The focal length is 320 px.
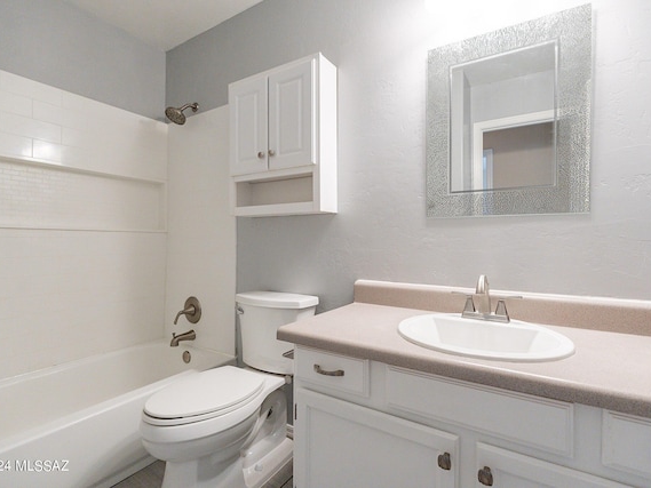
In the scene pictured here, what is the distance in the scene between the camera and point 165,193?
7.78 feet

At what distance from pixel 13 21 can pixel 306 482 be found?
2605mm

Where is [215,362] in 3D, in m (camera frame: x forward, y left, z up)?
(1.91, 0.65, -0.71)

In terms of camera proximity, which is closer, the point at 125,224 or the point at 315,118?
the point at 315,118

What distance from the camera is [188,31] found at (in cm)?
217

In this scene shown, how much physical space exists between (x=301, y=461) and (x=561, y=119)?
4.74 ft

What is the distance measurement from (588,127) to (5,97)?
102 inches

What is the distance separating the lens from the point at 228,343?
2.01 metres

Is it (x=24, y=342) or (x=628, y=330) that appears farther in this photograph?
(x=24, y=342)

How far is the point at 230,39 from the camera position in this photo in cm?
203

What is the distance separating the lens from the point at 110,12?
1987 mm

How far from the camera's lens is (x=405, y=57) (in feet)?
4.52

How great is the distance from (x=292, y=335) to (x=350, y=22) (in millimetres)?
1492

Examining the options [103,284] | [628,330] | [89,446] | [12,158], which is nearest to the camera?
[628,330]

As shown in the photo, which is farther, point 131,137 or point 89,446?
point 131,137

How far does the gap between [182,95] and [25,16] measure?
0.82m

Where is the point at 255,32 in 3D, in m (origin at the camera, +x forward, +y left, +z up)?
(1.91, 0.42, 1.27)

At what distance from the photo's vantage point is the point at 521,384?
67cm

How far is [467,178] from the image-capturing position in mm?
1240

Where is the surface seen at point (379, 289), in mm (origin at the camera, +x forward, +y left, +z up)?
(1408, -243, -205)

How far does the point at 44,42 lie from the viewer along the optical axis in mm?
1827

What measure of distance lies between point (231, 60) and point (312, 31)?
64cm

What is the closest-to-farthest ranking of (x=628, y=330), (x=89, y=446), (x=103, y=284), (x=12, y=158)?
1. (x=628, y=330)
2. (x=89, y=446)
3. (x=12, y=158)
4. (x=103, y=284)
